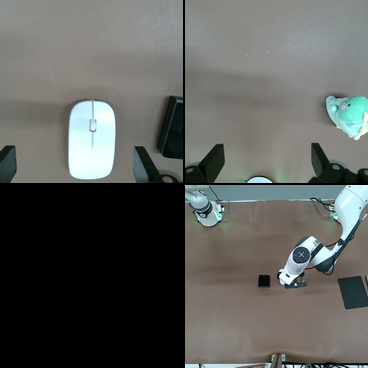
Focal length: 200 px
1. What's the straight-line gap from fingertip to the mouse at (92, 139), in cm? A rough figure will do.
8 cm
